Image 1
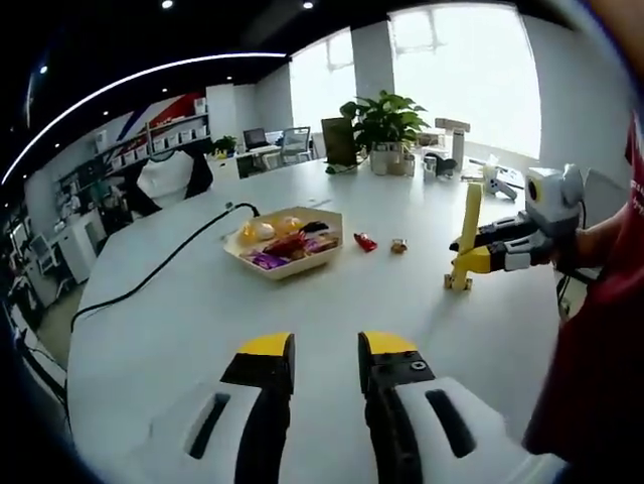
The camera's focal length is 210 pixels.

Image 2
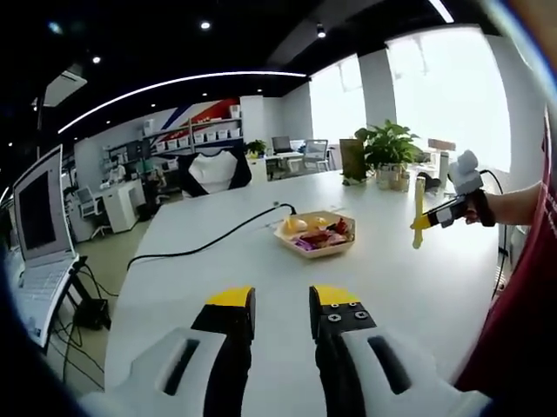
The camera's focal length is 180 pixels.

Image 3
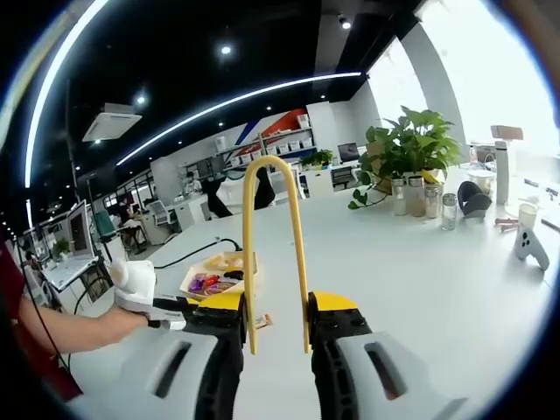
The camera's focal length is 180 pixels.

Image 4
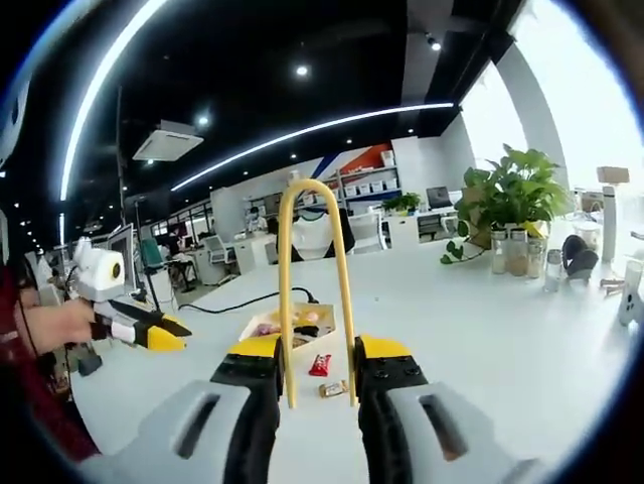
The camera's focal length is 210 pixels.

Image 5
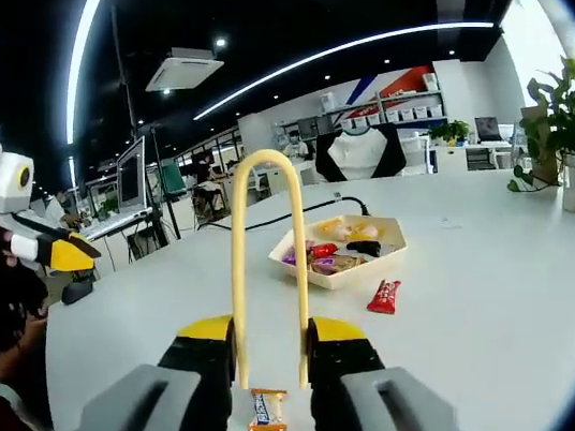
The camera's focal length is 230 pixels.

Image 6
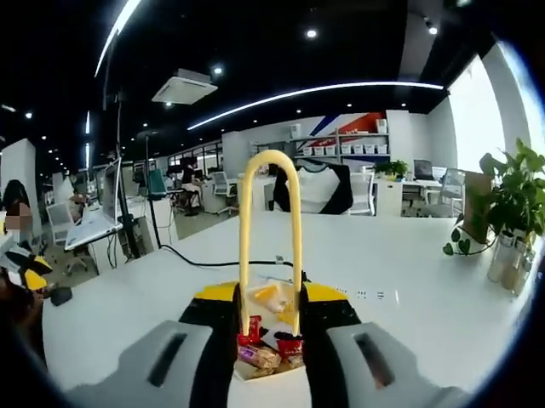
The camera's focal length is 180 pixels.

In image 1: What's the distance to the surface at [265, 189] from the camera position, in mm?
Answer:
733
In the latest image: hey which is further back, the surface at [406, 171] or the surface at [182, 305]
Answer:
surface at [406, 171]
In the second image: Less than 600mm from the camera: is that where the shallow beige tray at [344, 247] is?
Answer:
Yes
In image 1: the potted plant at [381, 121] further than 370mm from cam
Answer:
Yes
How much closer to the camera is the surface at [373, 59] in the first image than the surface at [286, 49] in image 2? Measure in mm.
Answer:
427
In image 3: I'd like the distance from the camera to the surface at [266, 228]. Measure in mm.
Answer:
752
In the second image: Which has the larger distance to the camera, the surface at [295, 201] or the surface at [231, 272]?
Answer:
surface at [295, 201]
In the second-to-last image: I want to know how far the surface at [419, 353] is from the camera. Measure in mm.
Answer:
139
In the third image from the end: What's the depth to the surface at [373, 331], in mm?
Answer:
379
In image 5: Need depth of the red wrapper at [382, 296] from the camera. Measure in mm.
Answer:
212
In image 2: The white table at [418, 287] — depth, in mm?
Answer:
251
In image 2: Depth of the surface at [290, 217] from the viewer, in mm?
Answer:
535
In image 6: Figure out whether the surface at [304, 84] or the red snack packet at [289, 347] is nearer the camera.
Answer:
red snack packet at [289, 347]
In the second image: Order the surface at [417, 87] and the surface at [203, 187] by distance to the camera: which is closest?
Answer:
surface at [203, 187]
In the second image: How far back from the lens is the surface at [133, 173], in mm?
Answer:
3404
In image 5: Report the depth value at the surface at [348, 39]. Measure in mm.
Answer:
2840
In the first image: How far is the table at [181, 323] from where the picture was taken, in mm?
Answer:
220
